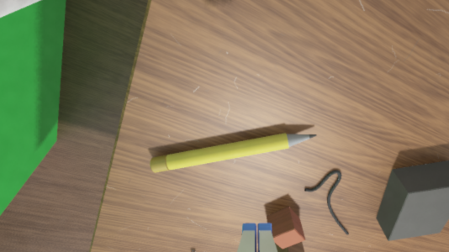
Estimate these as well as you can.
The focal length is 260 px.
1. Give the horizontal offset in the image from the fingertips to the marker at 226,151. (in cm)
left by 2.4 cm
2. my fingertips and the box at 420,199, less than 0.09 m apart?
no
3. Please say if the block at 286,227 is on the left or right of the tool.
right
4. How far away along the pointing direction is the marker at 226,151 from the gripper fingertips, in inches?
3.5 in
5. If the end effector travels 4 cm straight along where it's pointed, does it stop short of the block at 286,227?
yes
